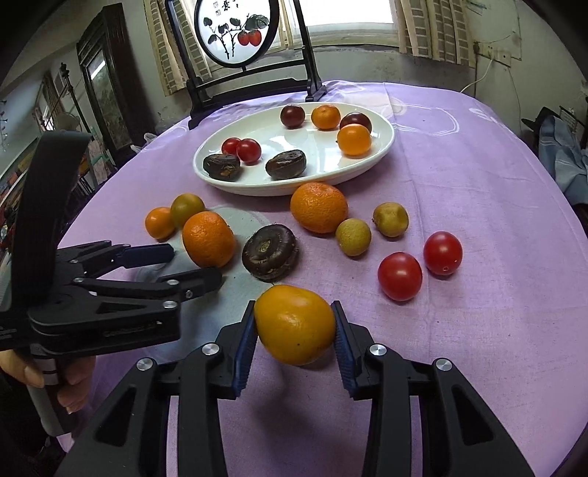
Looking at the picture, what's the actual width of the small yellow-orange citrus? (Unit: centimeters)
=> Just about 3.7 centimeters.
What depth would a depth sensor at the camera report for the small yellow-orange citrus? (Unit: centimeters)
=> Estimated at 9.3 centimeters.
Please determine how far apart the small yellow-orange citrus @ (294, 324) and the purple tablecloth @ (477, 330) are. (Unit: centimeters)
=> That's roughly 11.7 centimeters.
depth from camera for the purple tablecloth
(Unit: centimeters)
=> Roughly 10.1 centimeters.
